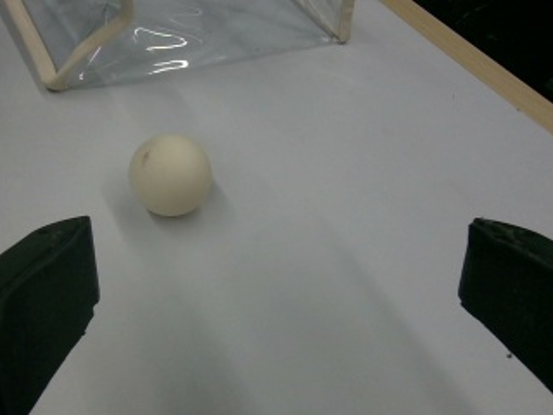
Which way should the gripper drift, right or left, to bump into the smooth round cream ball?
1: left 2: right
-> 1
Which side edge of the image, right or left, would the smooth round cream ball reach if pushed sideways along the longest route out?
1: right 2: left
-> 1
